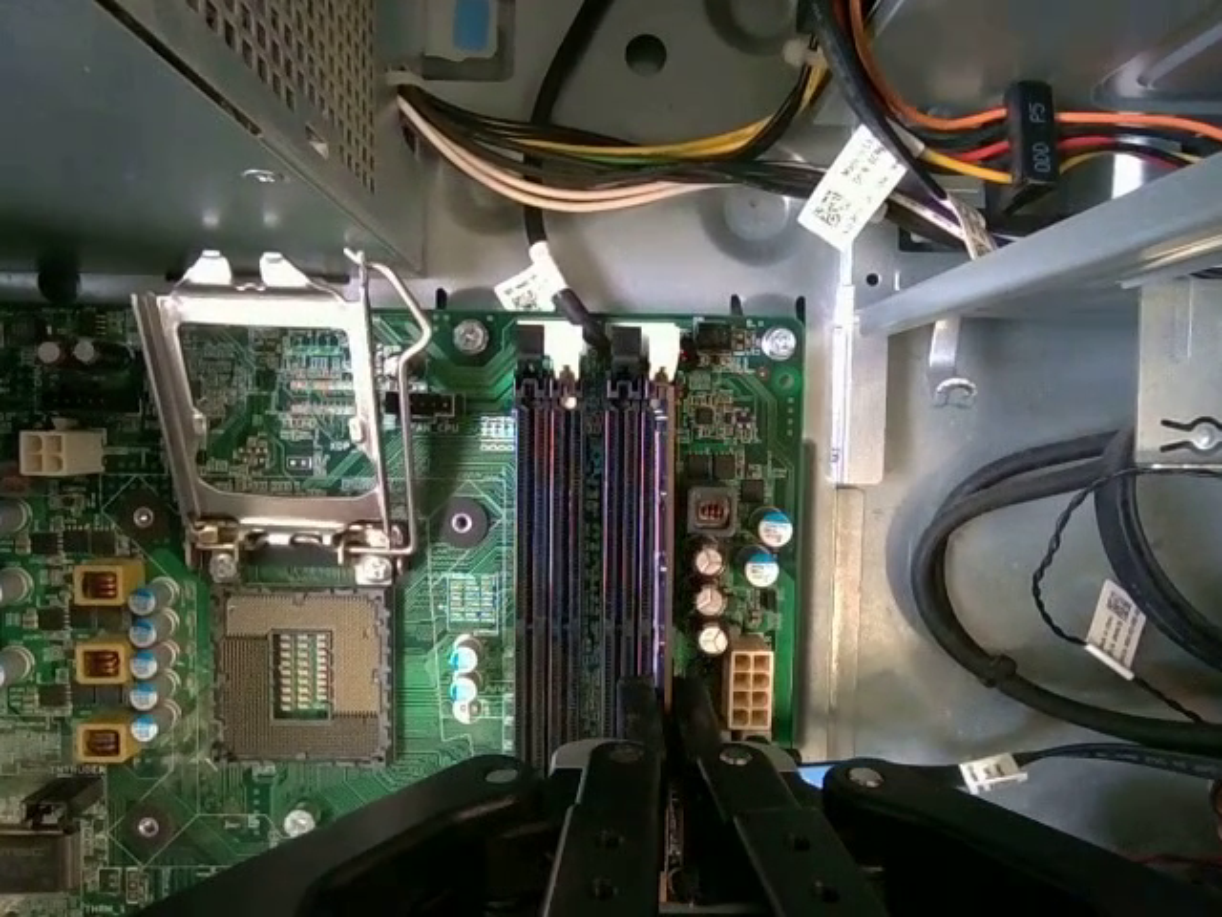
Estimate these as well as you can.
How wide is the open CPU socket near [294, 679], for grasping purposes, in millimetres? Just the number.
40

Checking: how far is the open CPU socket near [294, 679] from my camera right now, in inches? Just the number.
7.0

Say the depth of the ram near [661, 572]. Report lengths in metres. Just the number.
0.164

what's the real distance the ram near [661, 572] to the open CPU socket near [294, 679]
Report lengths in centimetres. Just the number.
9.1

